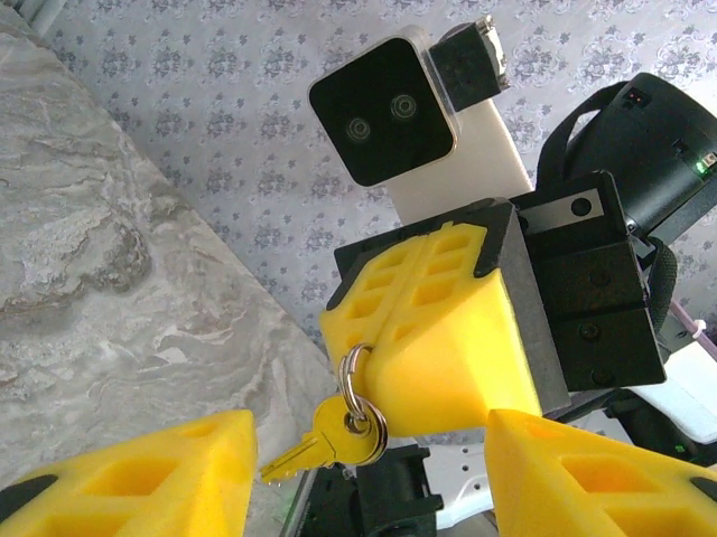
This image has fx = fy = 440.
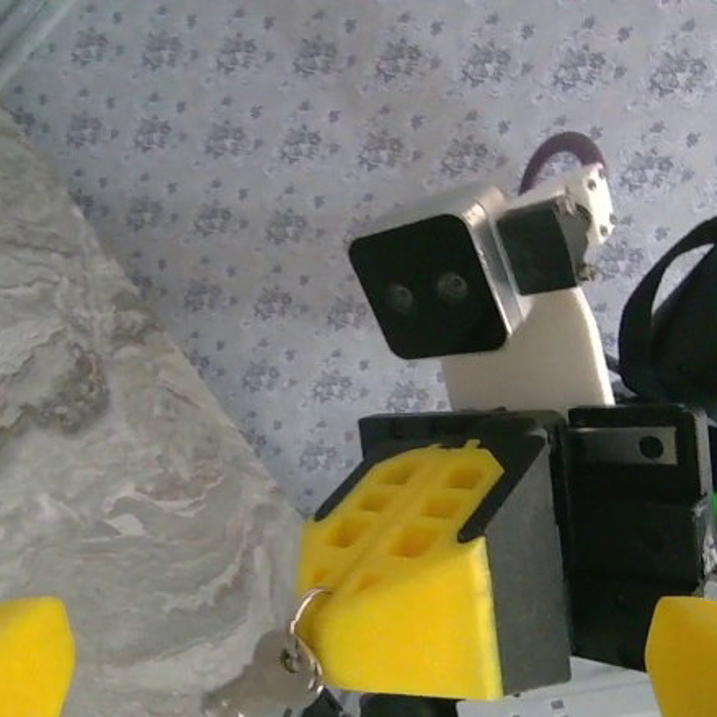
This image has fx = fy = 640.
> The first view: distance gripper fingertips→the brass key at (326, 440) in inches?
0.4 inches.
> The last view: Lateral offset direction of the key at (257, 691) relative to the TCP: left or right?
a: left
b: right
a: left
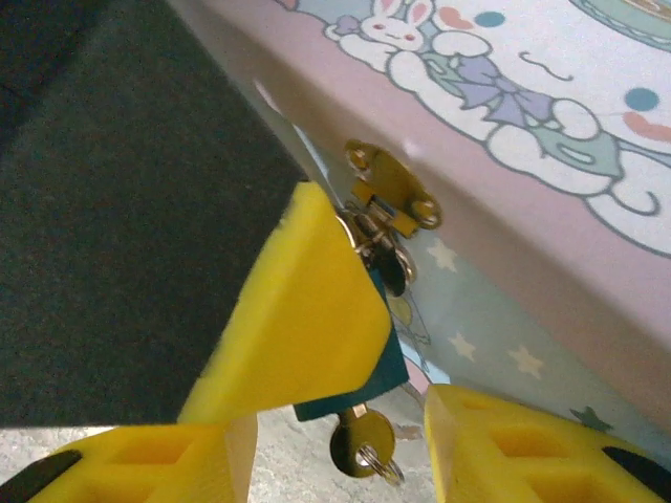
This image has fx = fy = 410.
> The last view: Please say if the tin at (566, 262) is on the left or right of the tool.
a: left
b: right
b: right
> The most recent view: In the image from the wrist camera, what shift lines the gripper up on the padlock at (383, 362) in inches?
Right: 0.3 inches and up: 0.7 inches.
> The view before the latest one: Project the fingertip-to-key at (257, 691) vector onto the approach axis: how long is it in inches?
0.9 inches.
